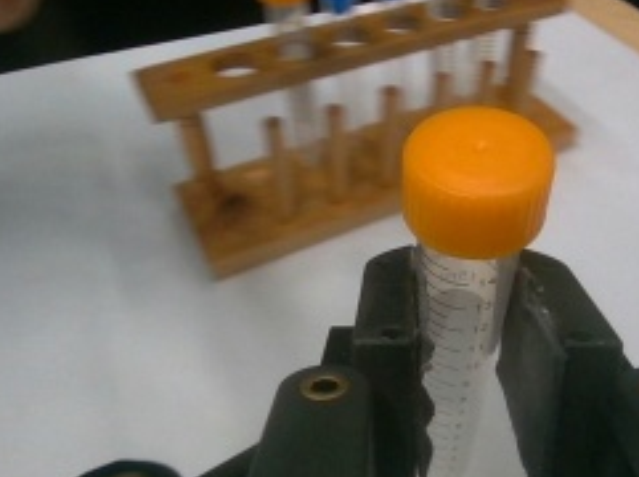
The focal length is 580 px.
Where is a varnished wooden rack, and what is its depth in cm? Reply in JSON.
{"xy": [279, 202], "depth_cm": 29.5}
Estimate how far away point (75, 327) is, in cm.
27.1
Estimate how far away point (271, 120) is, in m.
0.260
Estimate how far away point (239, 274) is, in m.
0.296
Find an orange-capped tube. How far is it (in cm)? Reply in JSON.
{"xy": [478, 155], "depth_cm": 6.2}
